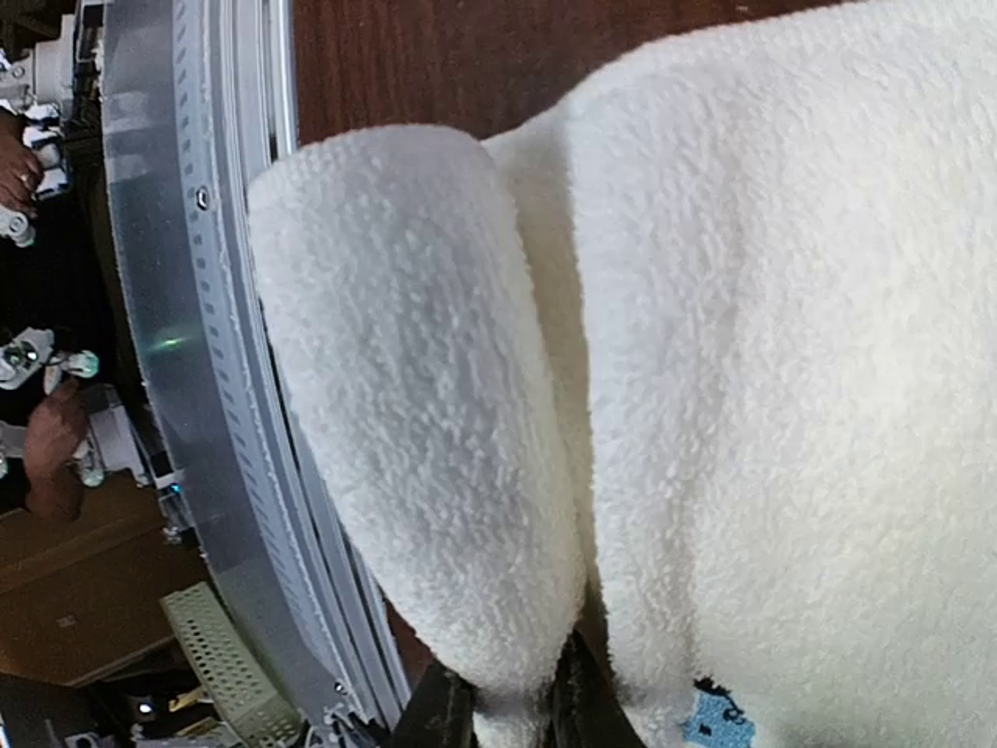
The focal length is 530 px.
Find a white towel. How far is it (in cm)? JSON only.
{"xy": [393, 276], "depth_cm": 5.5}
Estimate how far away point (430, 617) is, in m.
0.068
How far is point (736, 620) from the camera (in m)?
0.067
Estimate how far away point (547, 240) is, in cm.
7.1
